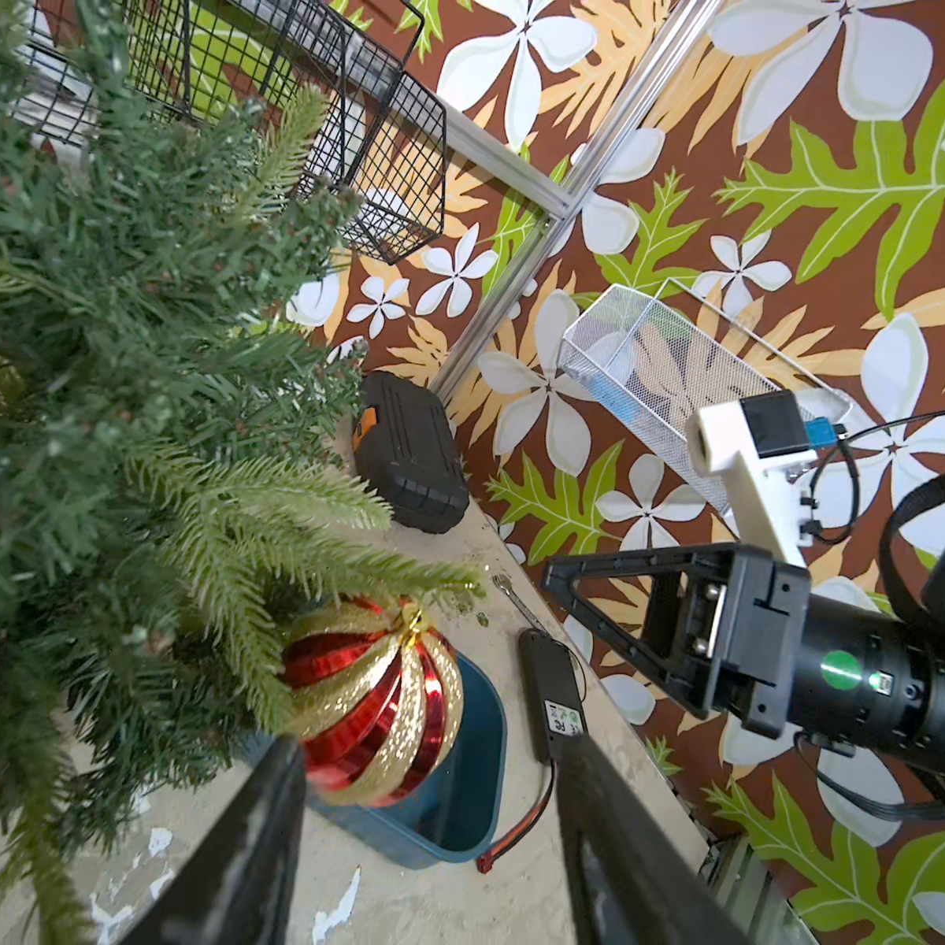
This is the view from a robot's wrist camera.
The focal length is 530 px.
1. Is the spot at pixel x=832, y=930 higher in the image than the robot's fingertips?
no
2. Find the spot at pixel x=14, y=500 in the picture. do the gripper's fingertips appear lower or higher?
lower
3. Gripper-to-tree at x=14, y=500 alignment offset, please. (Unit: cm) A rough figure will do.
left 9; up 3
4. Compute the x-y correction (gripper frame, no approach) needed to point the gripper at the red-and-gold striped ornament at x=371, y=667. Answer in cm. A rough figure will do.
left 2; down 5
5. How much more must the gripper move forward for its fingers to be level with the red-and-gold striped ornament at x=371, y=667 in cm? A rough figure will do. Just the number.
7
